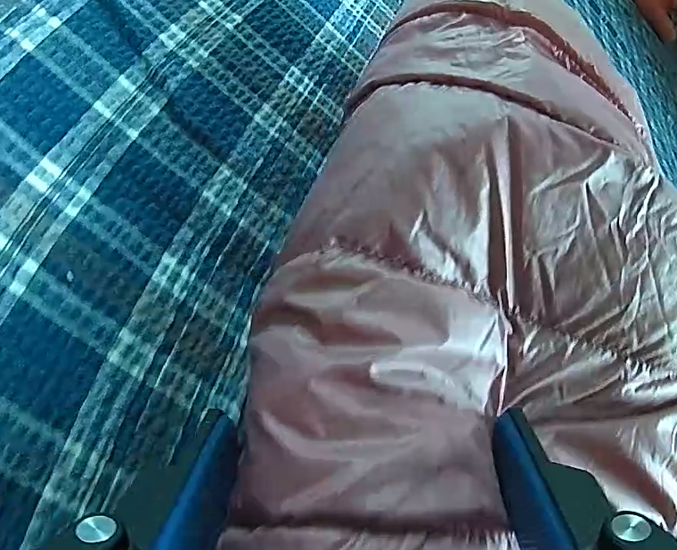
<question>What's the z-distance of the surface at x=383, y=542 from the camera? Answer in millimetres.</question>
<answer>88</answer>
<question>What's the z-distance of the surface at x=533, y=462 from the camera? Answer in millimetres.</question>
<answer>88</answer>
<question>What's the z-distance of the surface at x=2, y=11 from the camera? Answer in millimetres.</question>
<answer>116</answer>
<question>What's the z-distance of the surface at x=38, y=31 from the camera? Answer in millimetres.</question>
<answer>124</answer>
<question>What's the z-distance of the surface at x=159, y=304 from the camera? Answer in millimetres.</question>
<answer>130</answer>
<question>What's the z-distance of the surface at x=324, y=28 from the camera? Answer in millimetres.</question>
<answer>204</answer>
